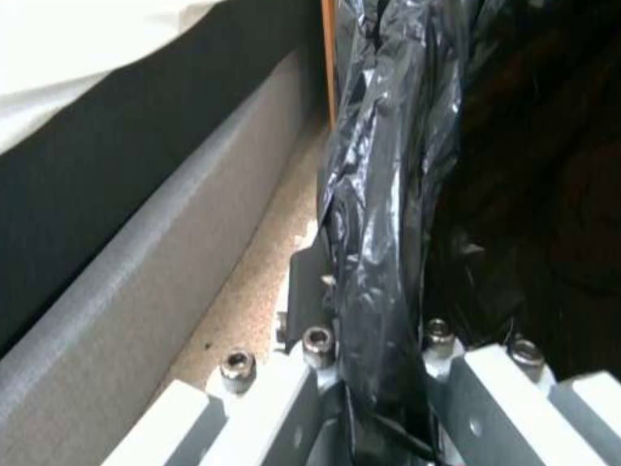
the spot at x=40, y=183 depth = 0.36 metres.
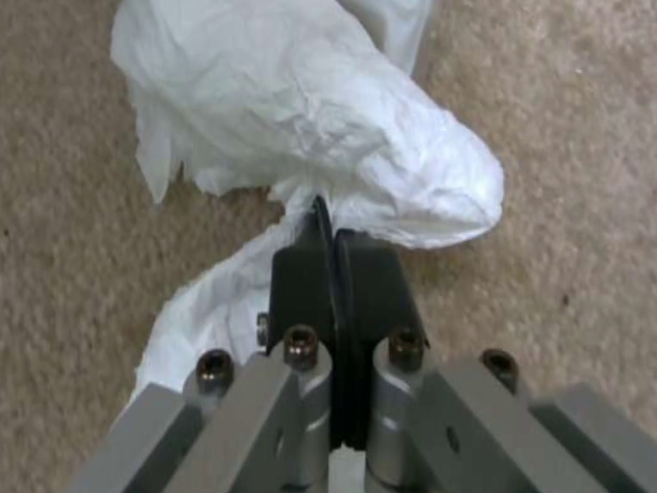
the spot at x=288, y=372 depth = 0.08 metres.
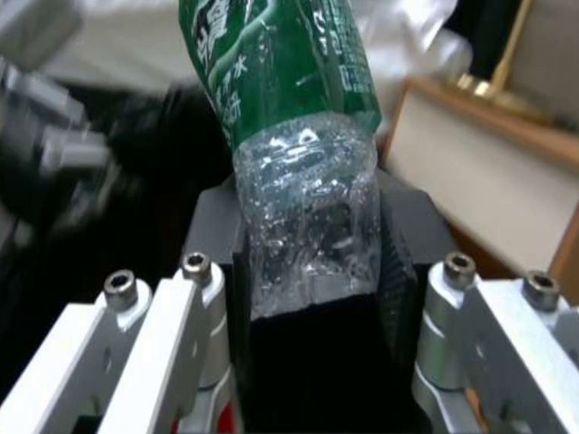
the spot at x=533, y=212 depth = 0.59 metres.
